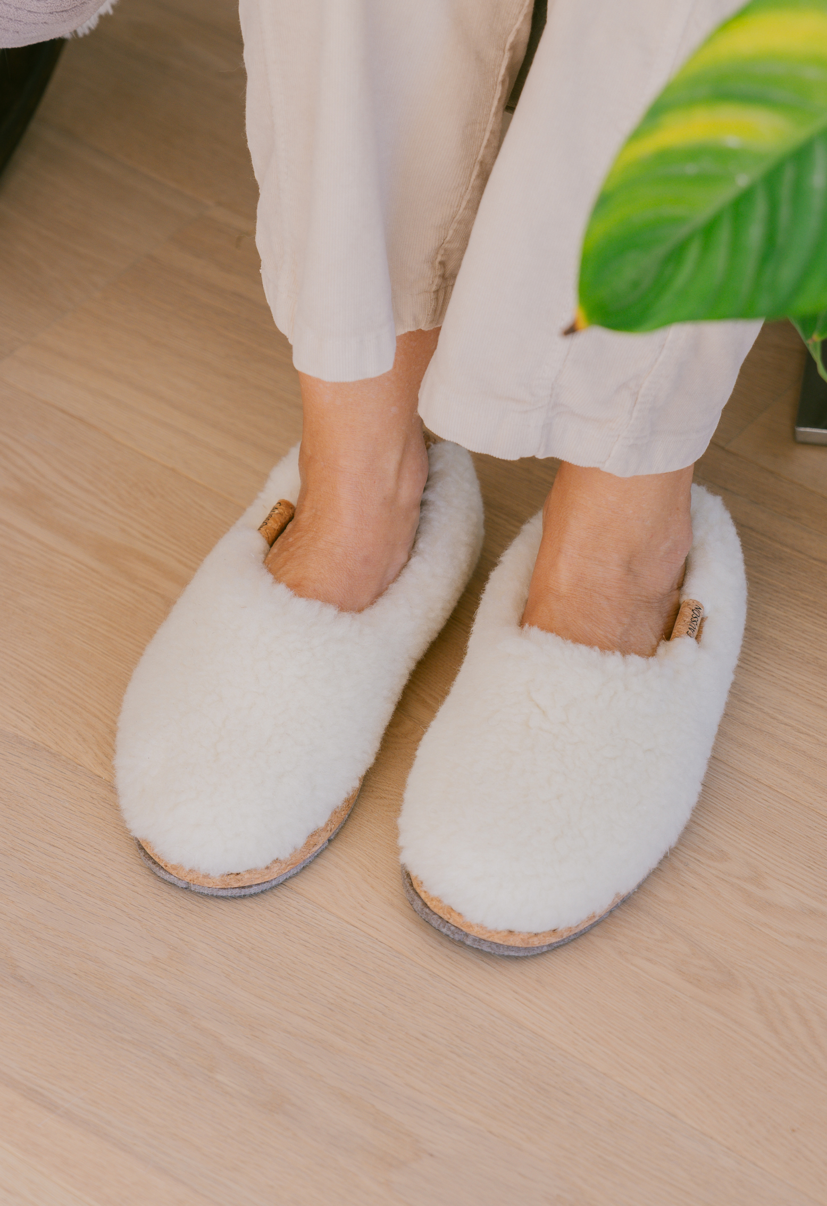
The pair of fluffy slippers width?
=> 0.245 metres.
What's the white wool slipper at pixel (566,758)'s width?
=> 0.110 metres.
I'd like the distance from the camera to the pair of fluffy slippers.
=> 0.629 metres.
